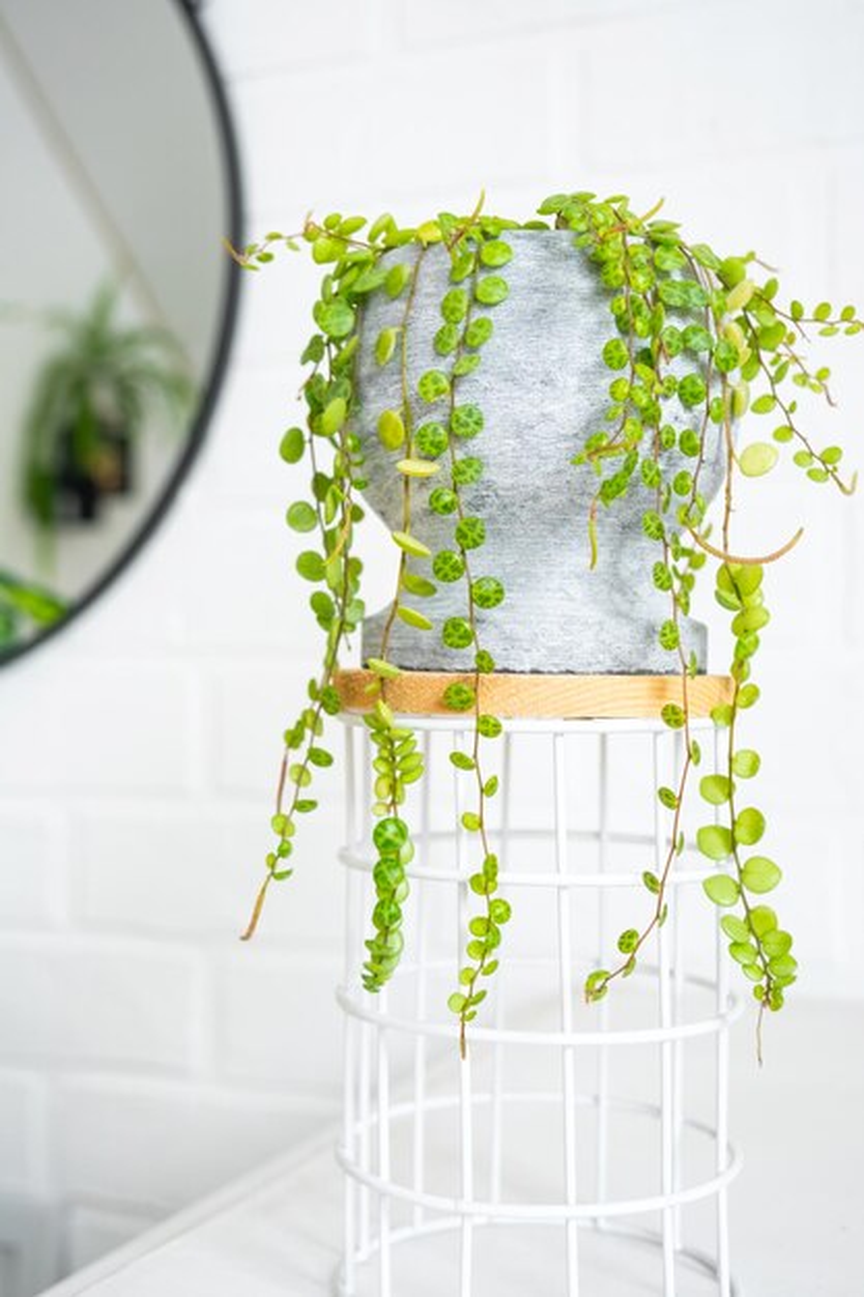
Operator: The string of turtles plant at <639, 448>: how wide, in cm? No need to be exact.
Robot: 15 cm
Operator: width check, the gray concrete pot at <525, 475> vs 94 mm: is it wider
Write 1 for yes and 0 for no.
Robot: 1
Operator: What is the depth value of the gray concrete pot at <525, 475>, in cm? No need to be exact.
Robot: 59 cm
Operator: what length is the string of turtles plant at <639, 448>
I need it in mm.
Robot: 231 mm
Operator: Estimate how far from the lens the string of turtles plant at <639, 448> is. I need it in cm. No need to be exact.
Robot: 59 cm
